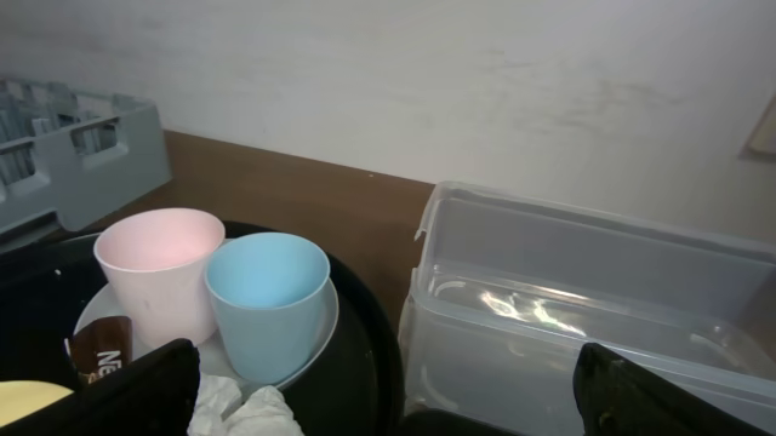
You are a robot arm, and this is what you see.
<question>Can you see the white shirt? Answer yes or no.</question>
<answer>no</answer>
<question>Give the pixel coordinates of any tub.</question>
<answer>(582,315)</answer>
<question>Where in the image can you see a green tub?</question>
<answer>no green tub visible</answer>
